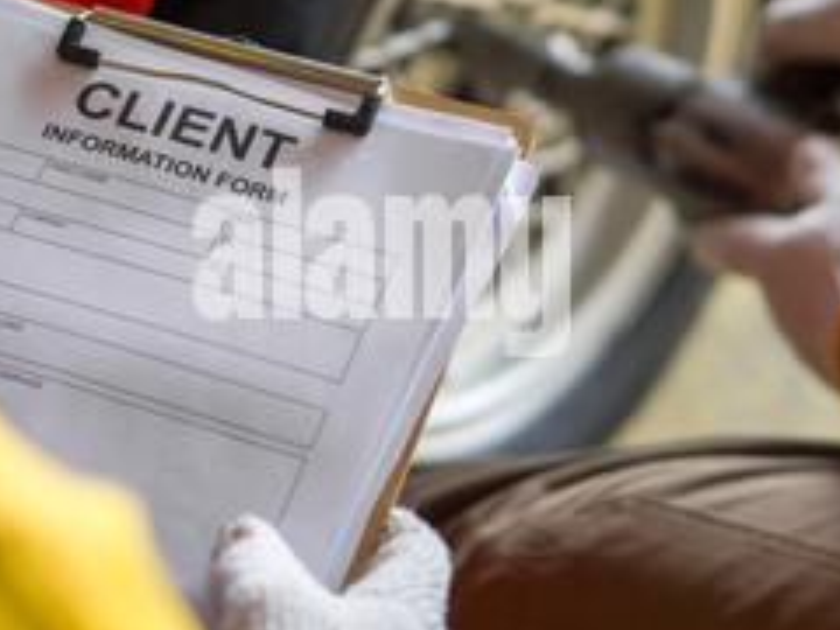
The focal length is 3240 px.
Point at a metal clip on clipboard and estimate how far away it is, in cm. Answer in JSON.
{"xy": [239, 57], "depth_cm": 120.6}
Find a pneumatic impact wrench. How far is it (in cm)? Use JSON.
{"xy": [677, 113], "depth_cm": 161.5}
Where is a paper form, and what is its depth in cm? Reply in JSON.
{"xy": [124, 253], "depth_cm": 117.8}
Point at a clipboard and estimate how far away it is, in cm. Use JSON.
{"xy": [288, 71], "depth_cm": 120.3}
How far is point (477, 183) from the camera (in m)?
1.171
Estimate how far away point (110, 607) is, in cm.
88.1
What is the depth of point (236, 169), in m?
1.192
